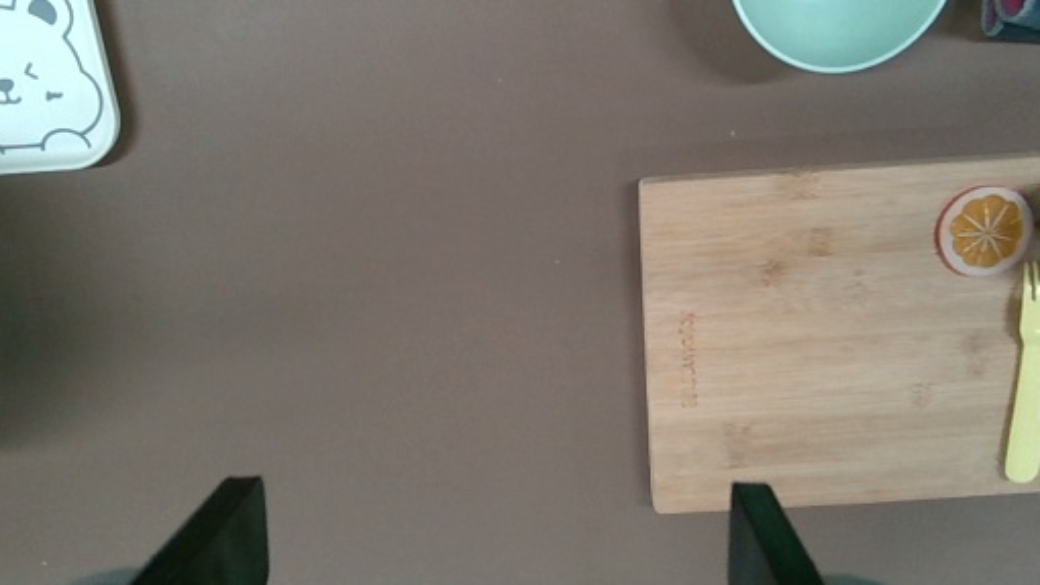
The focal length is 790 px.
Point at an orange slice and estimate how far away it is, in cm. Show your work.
Position in the image: (985, 227)
Edge pixels: (937, 231), (1032, 231)
Size in pixels = 1032 - 937 = 95 px
Physical size ≈ 5.8 cm
Depth = focal length × physical size / size in pixels = 790 × 5.8 / 95 = 48.2 cm
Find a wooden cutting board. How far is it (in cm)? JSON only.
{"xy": [826, 365], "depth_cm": 51.3}
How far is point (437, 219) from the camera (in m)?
0.504
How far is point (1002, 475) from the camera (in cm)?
53.6
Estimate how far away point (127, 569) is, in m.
0.585
